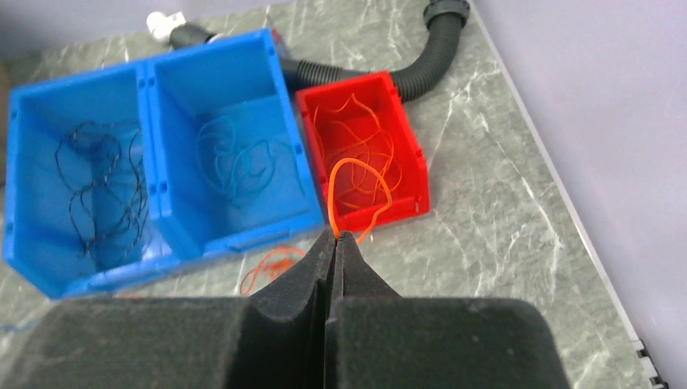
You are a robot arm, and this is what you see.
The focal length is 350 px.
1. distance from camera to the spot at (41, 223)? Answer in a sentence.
The depth is 37.3 cm.
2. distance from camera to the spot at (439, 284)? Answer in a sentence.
The depth is 42.7 cm.
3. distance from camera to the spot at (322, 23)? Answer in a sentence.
The depth is 57.1 cm.
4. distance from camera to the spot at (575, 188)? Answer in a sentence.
The depth is 48.7 cm.
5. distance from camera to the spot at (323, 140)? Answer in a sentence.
The depth is 48.7 cm.
